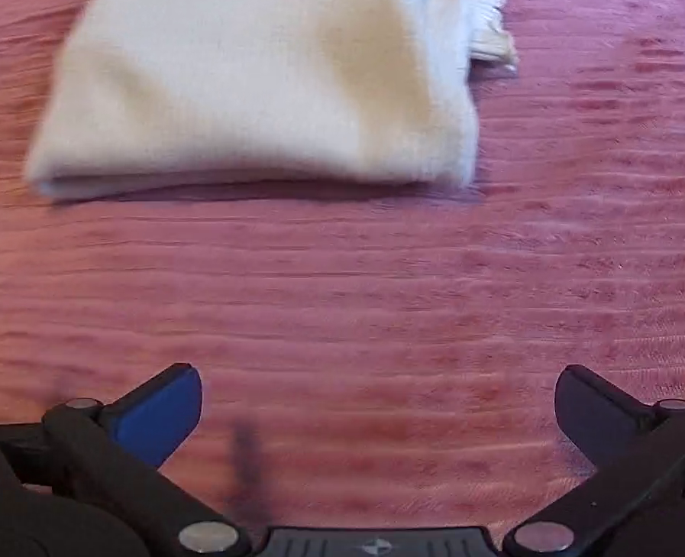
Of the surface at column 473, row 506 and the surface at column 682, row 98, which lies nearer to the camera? the surface at column 473, row 506
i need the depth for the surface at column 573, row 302 around 7.3 in
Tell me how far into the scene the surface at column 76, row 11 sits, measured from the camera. around 13.2 in
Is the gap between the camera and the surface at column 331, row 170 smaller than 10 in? yep
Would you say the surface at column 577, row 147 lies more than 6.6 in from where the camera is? yep
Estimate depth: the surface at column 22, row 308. around 8.4 in
